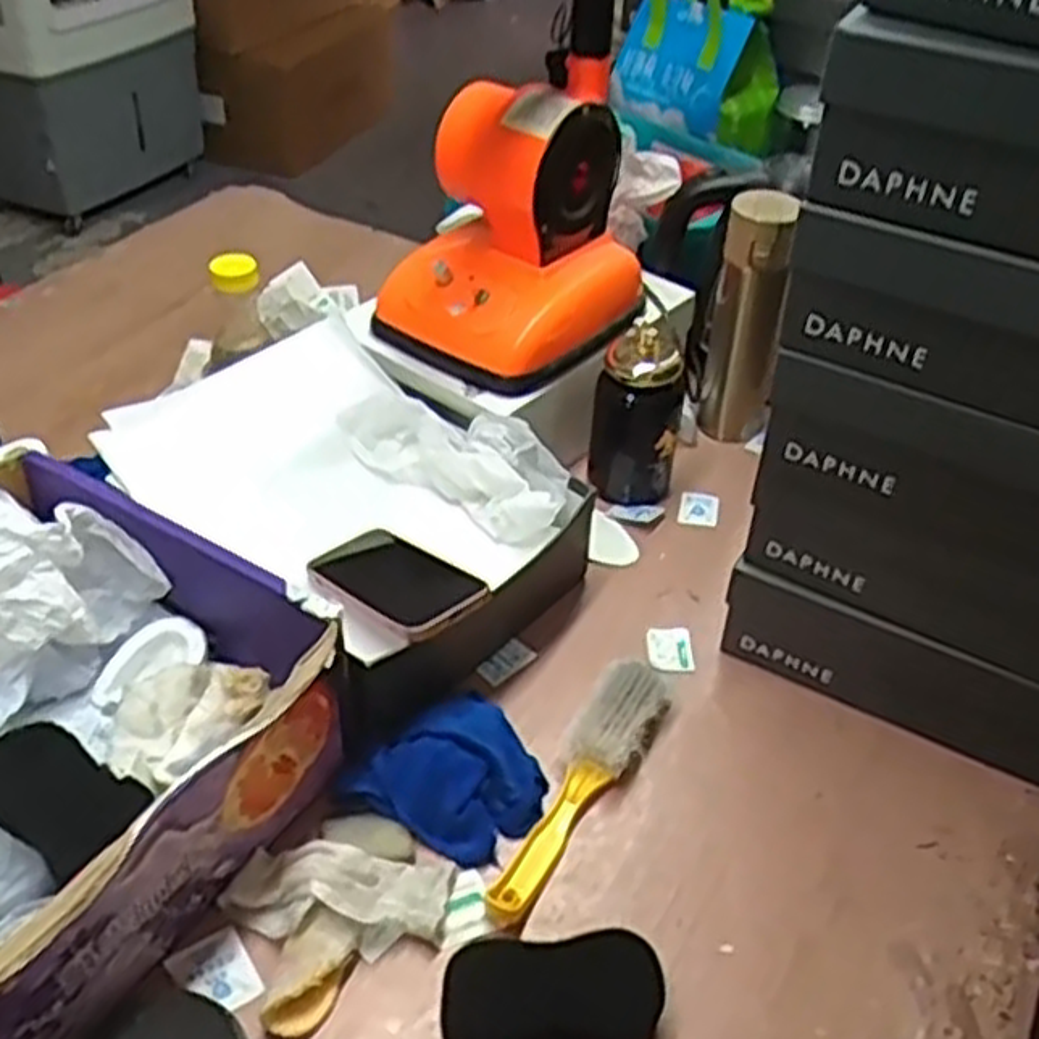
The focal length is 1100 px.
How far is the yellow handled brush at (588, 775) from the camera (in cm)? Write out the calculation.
Opposite edges: (653, 669), (492, 925)
Physical span across the line of sight ≈ 20.8 cm
Apparent span = √((653 − 492)² + (925 − 669)²) = 302 px
Depth = focal length × physical span / apparent span = 1100 × 20.8 / 302 = 75.8 cm
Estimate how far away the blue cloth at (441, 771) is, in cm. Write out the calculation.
Opposite edges: (345, 809), (494, 703)
Physical span across the line of sight ≈ 12.5 cm
Apparent span = √((494 − 345)² + (809 − 703)²) = 183 px
Depth = focal length × physical span / apparent span = 1100 × 12.5 / 183 = 75.1 cm
